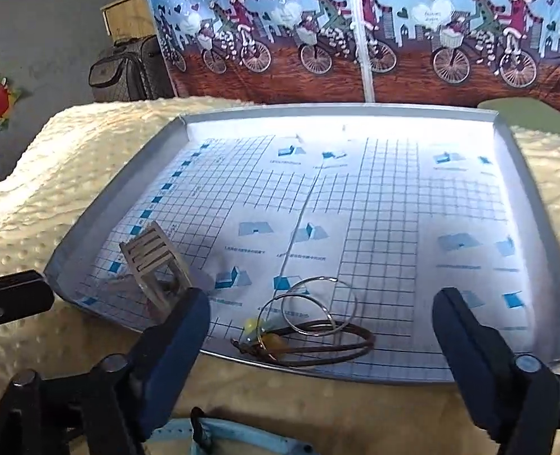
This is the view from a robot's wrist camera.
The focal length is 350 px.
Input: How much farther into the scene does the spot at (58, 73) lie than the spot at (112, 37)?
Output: 14 inches
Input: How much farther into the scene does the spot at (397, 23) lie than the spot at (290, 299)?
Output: 18 inches
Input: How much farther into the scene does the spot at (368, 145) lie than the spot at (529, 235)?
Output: 5 inches
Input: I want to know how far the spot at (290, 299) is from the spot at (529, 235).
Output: 6 inches
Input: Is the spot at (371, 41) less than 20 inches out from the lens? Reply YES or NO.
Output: NO
